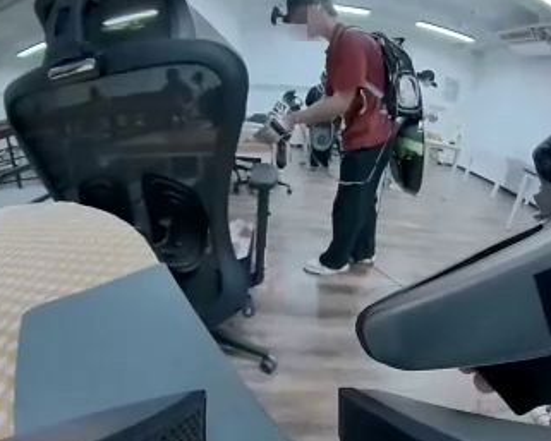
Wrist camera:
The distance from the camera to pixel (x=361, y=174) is four feet.
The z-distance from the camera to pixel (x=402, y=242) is six feet.
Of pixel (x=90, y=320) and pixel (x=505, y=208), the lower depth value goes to pixel (x=90, y=320).
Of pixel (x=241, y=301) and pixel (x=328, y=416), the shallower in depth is pixel (x=241, y=301).
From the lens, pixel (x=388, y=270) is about five feet away.
